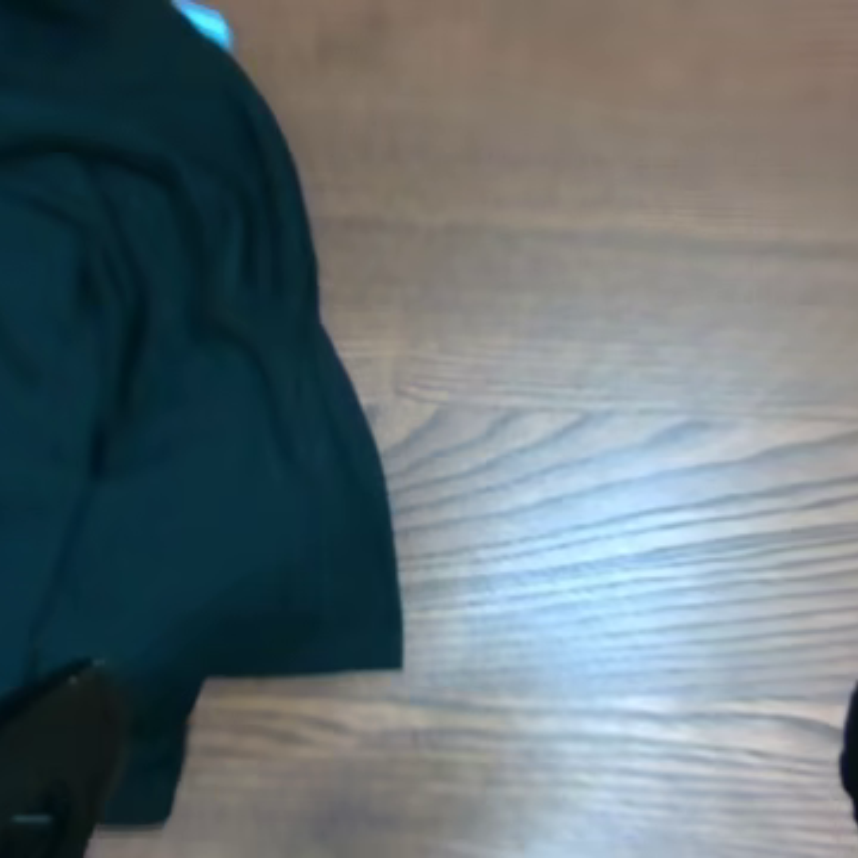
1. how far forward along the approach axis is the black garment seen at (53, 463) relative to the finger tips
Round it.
Roughly 0.19m
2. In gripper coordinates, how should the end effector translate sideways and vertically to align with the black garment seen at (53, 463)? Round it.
0.17m to the left, 0.07m down
